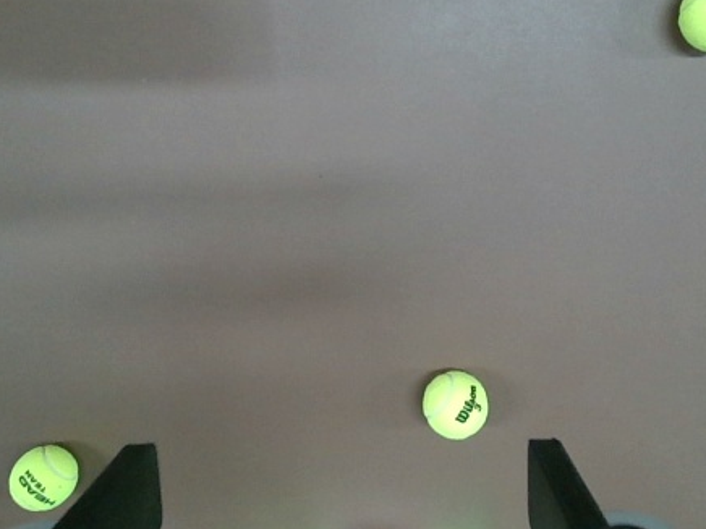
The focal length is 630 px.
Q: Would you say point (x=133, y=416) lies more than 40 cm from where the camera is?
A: Yes
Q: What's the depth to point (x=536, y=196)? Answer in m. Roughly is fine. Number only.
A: 0.63
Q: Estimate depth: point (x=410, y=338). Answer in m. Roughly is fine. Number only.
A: 0.69
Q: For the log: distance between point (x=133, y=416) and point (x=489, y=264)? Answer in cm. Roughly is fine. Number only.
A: 44
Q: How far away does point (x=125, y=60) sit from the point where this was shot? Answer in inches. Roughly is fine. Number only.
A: 24
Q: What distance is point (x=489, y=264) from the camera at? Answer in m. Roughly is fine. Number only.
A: 0.65
